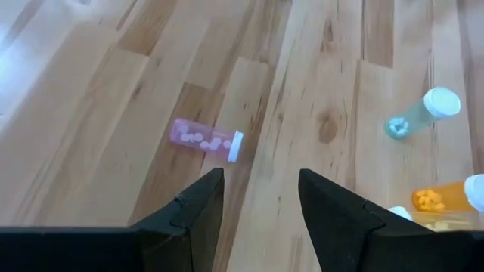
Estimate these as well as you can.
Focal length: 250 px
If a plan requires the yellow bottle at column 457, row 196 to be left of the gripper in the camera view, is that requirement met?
no

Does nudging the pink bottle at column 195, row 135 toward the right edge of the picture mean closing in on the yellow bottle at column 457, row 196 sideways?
yes

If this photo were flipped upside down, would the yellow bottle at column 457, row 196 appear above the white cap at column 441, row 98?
yes

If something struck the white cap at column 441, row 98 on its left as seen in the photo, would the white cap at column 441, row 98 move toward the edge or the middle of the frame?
the edge

